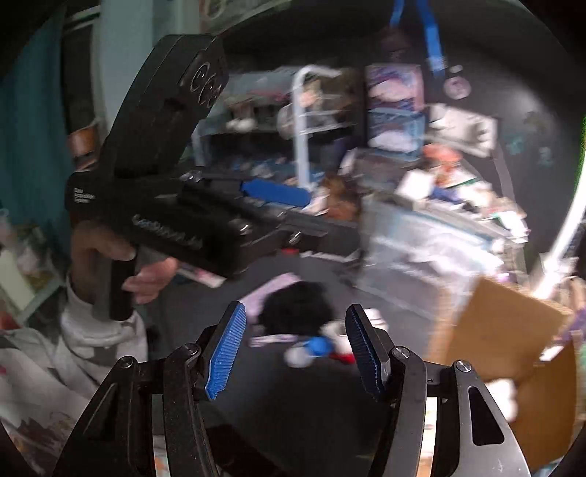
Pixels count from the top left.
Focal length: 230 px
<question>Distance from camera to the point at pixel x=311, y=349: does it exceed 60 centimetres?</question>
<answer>no</answer>
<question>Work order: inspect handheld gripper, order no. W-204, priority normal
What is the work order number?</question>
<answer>W-204</answer>
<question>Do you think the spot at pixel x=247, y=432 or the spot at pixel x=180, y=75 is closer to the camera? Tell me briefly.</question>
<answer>The nearer one is the spot at pixel x=180, y=75.</answer>
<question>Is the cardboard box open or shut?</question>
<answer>The cardboard box is open at the top.</answer>
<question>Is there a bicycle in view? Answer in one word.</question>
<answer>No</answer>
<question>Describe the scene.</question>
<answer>A cluttered room is seen past the dark jaws of a gripper, with a hand holding another black gripper device on the left. Assorted small items lie on a dark surface in the middle, with an open cardboard box on the right. Clear containers and piles of mixed objects fill the background.</answer>
